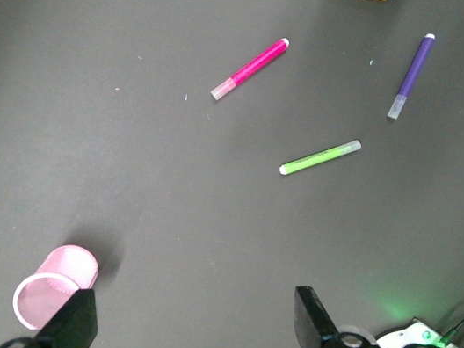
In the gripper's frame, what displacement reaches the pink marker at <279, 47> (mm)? right by 97, up by 223, forward by 341
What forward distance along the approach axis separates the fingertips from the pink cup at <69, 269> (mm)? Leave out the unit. 311
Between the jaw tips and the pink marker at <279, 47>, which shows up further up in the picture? The pink marker at <279, 47>
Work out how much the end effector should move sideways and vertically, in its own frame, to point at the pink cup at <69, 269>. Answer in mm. left by 201, down by 91
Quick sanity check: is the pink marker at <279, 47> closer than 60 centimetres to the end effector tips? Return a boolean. True
